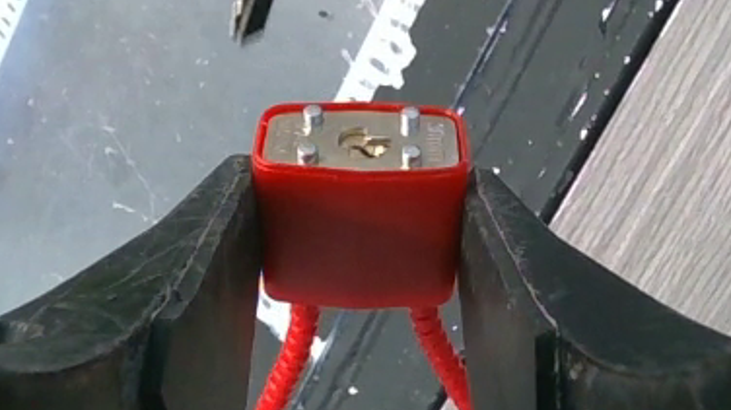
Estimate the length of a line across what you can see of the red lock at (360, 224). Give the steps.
Physical size: about 3.4 cm
Edge pixels: (360, 103), (360, 307)
Size in the image = 307 - 103 = 204 px
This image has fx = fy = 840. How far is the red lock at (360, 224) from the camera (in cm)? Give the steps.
Depth = focal length * physical size / size in the image = 840 * 3.4 / 204 = 14.0 cm
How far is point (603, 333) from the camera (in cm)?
7.7
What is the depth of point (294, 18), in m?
0.443
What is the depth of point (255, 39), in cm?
46.0
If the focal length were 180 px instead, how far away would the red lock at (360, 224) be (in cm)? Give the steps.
Depth = focal length * physical size / size in the image = 180 * 3.4 / 204 = 3.0 cm
